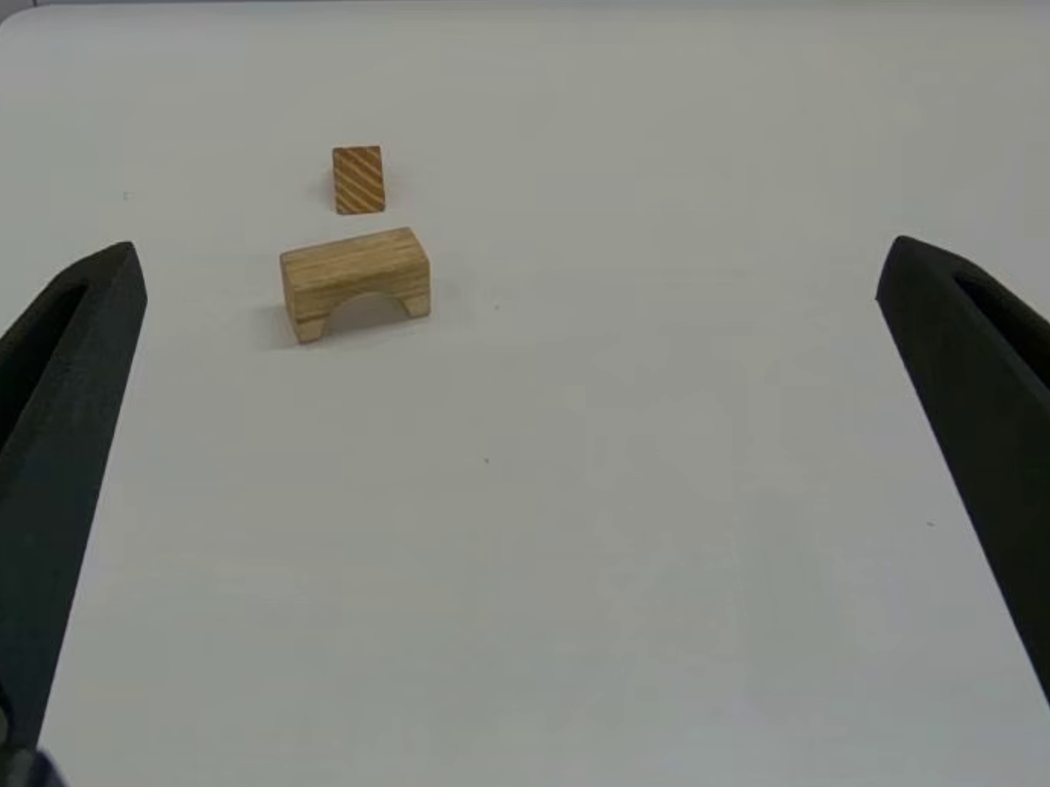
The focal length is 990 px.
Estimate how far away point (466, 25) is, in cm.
66.9
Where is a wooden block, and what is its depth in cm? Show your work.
Pixel: (369, 264)
Opposite edges: (285, 299), (428, 267)
Size in the image = √((428 − 285)² + (299 − 267)²) = 147 px
True size ≈ 6.1 cm
Distance = focal length × true size / size in the image = 990 × 6.1 / 147 = 41.1 cm
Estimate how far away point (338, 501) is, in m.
0.362
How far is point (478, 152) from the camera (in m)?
0.543
